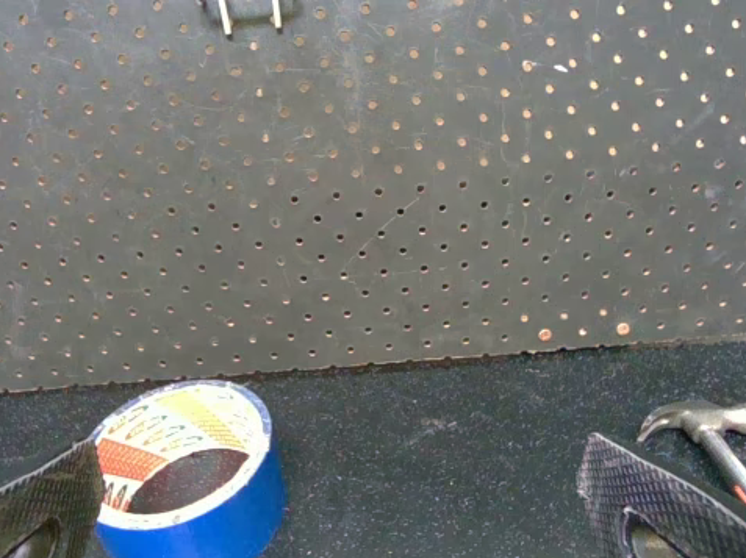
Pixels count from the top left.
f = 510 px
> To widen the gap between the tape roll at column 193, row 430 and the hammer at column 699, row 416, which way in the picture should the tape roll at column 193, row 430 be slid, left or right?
left
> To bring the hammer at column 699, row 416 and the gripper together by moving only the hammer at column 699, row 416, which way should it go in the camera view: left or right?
left
